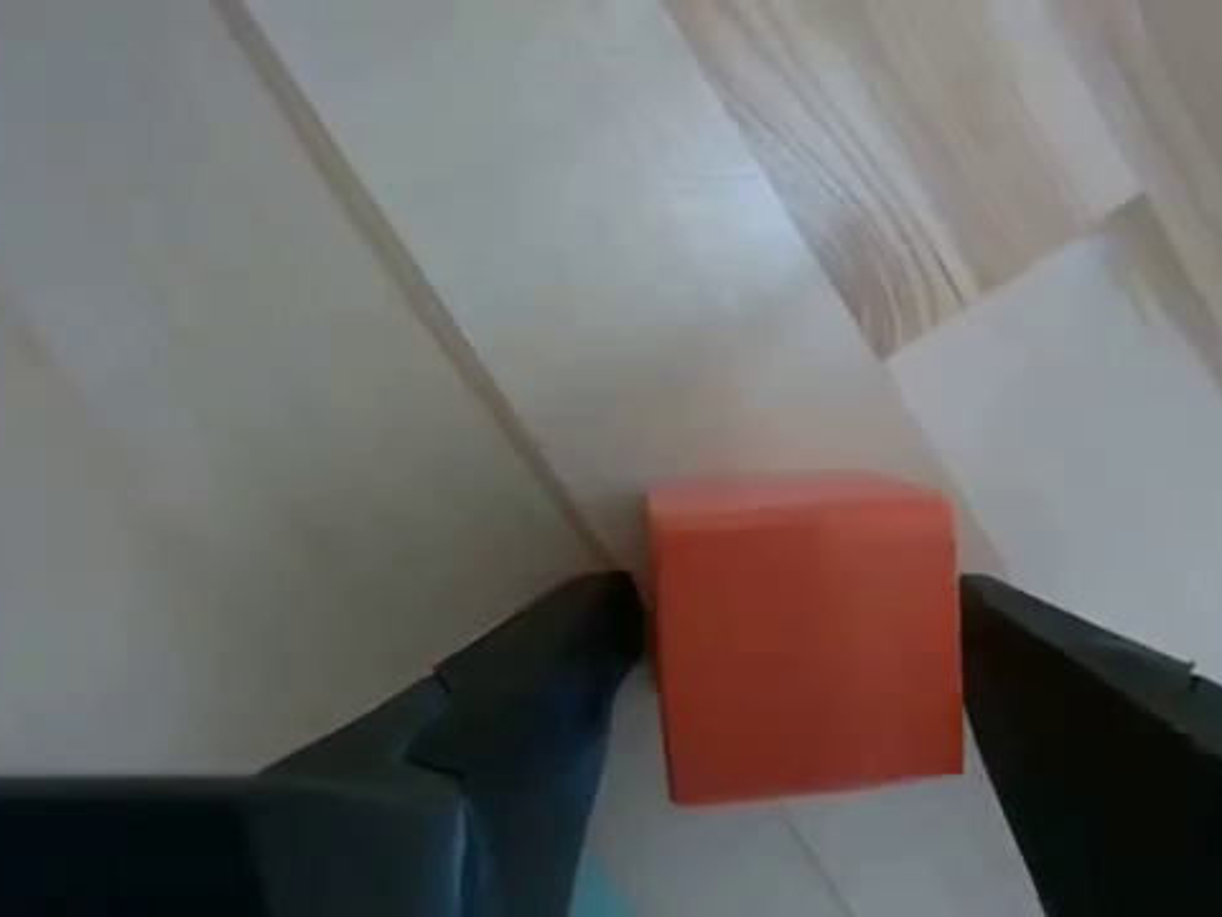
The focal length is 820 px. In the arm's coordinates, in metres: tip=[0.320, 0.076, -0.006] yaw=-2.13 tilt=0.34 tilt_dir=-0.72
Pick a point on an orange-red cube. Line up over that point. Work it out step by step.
Orange-red cube: pixel (800, 638)
Going straight down, the gripper lands at: (788, 605)
Offset right in the picture: about -0.002 m
Offset up in the picture: about 0.002 m
Picture right, in the arm's axes = (cos(yaw), sin(yaw)) = (cos(-2.13), sin(-2.13)) = (-0.531, -0.848)
Picture up, in the arm's axes = (-sin(yaw), cos(yaw)) = (0.848, -0.531)
Move = offset right * picture right + offset up * picture up = -0.002 * (-0.531, -0.848) + 0.002 * (0.848, -0.531) = (0.003, 0.001) m
Target = tip + move = (0.320, 0.076) + (0.003, 0.001) = (0.323, 0.077) m
Length of the move = sqrt(0.003^2 + 0.001^2) = 0.003 m
Lined up already (within 0.02 m)? 0.003 < 0.02, so yes
